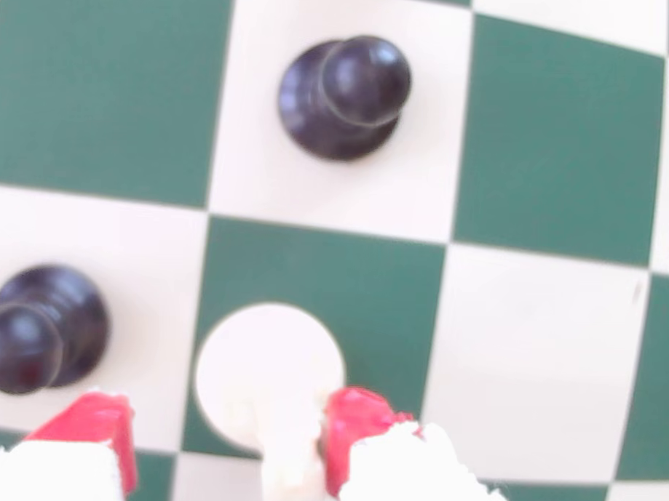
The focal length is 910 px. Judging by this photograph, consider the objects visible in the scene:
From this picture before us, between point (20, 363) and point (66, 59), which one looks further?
point (66, 59)

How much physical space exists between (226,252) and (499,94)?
50 millimetres

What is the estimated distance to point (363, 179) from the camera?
136 mm

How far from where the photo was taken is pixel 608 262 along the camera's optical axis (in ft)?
0.469

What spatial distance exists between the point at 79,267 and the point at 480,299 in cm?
6.2

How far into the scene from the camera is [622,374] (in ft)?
0.473

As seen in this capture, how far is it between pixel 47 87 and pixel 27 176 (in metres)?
0.014

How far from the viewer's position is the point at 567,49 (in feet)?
0.460

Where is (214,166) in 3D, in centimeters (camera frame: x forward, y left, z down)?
(13.3, 1.8, -1.2)

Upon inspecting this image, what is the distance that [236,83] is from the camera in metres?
0.133

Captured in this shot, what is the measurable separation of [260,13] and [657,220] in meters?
0.074

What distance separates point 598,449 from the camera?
0.474ft

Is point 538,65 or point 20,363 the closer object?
point 20,363

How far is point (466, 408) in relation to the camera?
140 mm

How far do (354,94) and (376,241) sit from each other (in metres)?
0.035

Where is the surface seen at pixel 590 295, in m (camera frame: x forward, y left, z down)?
(0.143, -0.043, 0.008)

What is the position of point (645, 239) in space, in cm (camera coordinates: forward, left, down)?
(14.4, -5.3, -0.2)

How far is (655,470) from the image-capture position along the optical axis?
146 millimetres

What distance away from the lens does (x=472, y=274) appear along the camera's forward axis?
139 mm

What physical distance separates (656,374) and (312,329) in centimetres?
6.2

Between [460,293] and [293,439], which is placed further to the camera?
[460,293]
